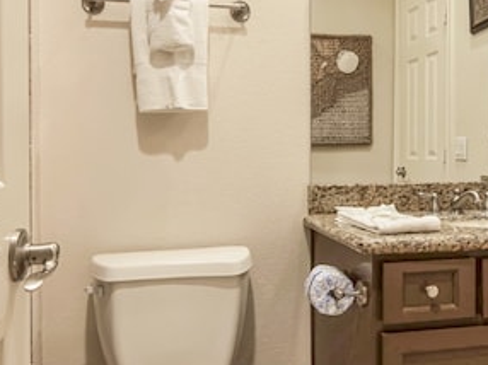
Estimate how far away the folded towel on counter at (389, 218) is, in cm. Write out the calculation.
Edge pixels: (336, 219), (440, 219)
Physical size ≈ 28.3 cm
Apparent size = 440 − 336 = 104 px
Focal length ≈ 540 px
Distance = focal length × physical size ÷ apparent size = 540 × 28.3 ÷ 104 = 146.9 cm
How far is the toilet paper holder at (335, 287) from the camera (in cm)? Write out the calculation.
Edge pixels: (304, 290), (367, 290)
Physical size ≈ 17.0 cm
Apparent size = 367 − 304 = 63 px
Distance = focal length × physical size ÷ apparent size = 540 × 17.0 ÷ 63 = 145.7 cm
